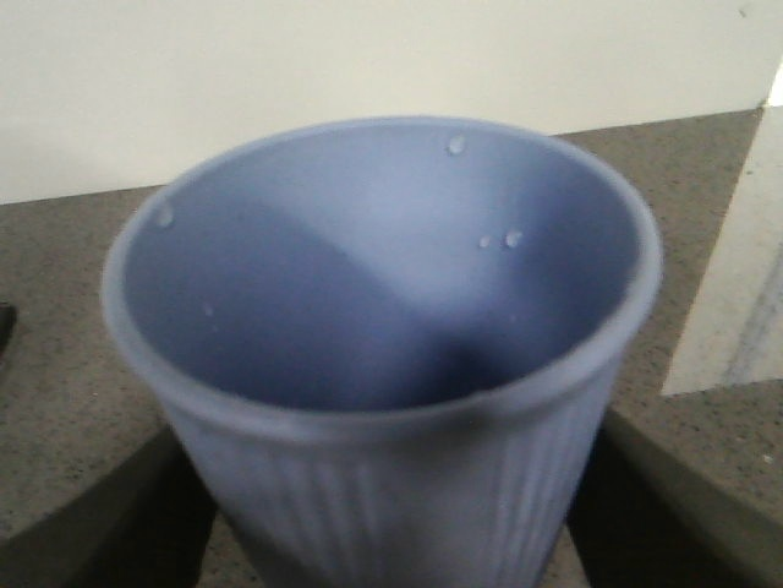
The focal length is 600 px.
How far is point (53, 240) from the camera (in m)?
0.393
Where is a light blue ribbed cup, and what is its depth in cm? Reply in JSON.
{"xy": [376, 319], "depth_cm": 15.2}
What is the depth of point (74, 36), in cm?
33.8
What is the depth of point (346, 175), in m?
0.136
